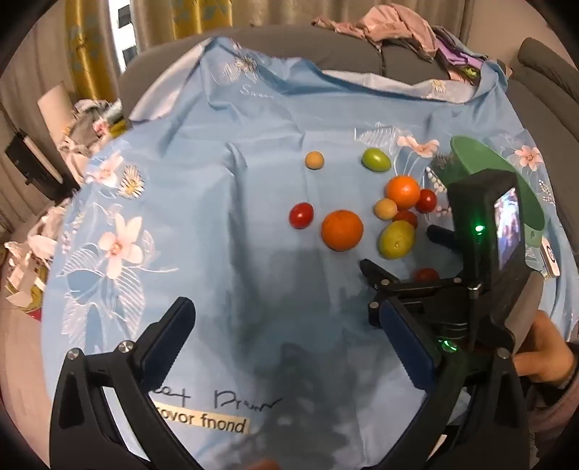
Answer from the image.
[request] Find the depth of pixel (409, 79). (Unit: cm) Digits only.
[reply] 47.0
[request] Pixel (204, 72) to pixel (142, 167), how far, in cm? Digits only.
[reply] 30.7
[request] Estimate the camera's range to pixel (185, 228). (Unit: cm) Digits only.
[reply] 23.2
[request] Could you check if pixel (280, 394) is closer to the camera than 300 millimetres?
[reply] yep
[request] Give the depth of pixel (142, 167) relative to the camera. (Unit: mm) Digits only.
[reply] 267
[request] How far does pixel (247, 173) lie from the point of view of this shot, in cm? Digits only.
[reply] 29.0
